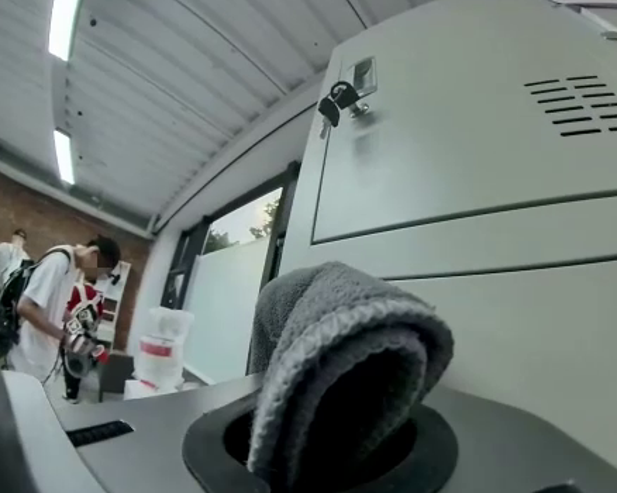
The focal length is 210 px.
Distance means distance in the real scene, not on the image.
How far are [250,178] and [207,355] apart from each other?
1.681 m

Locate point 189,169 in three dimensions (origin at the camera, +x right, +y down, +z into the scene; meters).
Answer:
(-1.451, -0.945, 2.381)

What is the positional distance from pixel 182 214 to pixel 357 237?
3446 mm

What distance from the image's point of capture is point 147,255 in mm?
3506

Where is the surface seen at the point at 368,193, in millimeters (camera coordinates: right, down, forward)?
(41, -37, 143)

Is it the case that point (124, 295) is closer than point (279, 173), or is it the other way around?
point (279, 173)

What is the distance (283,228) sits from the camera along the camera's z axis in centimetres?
140.8

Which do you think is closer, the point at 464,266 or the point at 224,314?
the point at 464,266

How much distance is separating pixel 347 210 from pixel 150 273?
3917 millimetres

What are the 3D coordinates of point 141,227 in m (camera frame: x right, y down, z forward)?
(-3.133, -0.395, 3.481)

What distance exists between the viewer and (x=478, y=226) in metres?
0.087

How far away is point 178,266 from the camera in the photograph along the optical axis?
3017 mm

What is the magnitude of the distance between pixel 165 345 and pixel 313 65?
6.411 ft

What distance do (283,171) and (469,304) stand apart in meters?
1.920

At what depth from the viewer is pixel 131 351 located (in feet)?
8.957

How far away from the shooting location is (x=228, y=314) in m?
1.618

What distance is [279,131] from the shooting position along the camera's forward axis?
4.964ft

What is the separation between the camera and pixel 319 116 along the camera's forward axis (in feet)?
0.783

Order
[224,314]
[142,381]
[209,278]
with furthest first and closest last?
[209,278]
[224,314]
[142,381]

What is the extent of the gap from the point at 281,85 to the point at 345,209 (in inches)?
67.35

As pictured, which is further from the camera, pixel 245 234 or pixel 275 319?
pixel 245 234

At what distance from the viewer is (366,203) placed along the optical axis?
0.460ft

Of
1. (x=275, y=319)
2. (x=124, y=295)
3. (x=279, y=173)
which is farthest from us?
(x=124, y=295)
